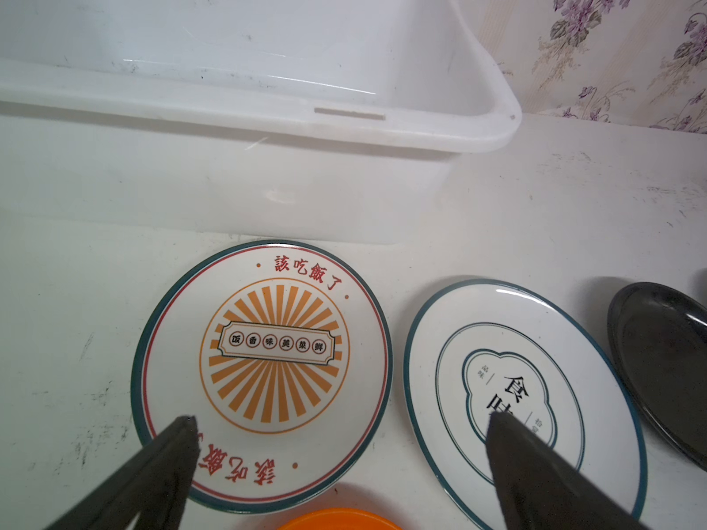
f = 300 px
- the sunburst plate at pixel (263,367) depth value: 8.6 inches.
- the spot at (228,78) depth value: 15.7 inches.
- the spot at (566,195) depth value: 15.4 inches.
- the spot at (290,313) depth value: 9.5 inches.
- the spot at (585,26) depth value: 17.5 inches.
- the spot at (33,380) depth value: 7.6 inches.
